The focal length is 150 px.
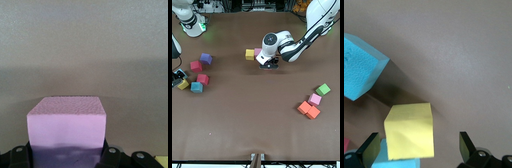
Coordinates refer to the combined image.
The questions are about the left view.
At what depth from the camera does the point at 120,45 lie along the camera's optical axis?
0.158m

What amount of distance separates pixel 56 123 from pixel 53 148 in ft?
0.070

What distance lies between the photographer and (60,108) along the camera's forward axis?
126mm

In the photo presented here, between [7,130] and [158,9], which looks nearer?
[158,9]

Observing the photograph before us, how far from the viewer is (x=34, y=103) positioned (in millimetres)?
172

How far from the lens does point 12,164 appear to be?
88 mm

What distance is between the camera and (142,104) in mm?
174

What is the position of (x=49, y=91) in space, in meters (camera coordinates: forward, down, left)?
(0.169, 0.009, 0.039)

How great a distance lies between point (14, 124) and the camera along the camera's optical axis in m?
0.178

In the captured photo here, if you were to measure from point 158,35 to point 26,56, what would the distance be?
141 millimetres

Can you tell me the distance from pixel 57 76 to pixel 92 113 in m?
0.068

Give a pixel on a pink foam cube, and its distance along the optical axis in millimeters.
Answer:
(65, 123), 112 millimeters

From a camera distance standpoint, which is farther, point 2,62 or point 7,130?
point 7,130

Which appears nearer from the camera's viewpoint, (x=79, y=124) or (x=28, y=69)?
(x=79, y=124)

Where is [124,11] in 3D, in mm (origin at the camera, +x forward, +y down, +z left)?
(150, -72, -40)

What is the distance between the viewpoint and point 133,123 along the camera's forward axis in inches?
7.07

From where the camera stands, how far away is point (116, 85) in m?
0.168

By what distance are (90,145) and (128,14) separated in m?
0.129
